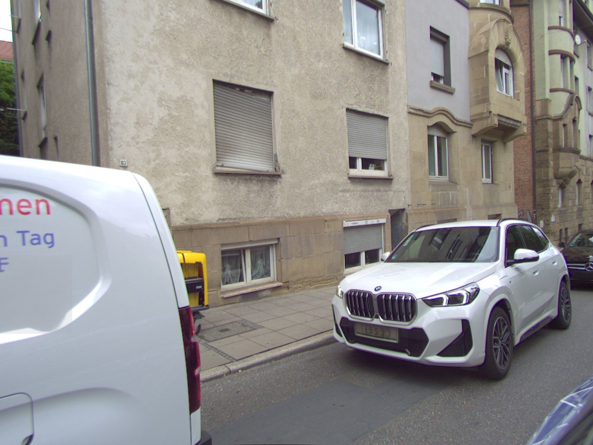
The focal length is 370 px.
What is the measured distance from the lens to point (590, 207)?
26107 mm

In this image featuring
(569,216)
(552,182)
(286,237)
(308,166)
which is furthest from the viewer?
(569,216)

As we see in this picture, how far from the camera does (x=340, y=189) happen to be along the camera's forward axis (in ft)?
30.1

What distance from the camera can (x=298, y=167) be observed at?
8.25 m

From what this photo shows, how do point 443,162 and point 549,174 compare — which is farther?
point 549,174

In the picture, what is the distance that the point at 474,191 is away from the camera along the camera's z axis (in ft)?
46.6

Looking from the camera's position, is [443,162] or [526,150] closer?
[443,162]

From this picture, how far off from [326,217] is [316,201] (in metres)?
0.46

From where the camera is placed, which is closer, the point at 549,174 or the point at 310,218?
the point at 310,218

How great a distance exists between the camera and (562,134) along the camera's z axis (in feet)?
68.0

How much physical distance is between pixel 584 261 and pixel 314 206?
253 inches

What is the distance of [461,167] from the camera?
13.6 meters

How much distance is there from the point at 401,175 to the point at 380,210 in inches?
59.2

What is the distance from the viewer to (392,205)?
35.0 feet

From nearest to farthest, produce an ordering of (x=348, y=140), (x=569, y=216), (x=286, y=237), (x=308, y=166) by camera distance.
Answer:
(x=286, y=237), (x=308, y=166), (x=348, y=140), (x=569, y=216)

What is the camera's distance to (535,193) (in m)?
21.2

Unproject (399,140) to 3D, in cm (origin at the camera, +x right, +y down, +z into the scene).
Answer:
(304, -232, 1095)

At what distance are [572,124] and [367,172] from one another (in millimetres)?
17687

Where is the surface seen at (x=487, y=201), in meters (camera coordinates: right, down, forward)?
(7.66, -0.83, 15.15)

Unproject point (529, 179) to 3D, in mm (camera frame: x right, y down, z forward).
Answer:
(13089, -2321, 21353)

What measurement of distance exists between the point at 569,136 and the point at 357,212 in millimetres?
18301

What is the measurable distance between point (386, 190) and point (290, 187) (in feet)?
11.6

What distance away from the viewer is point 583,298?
772 cm
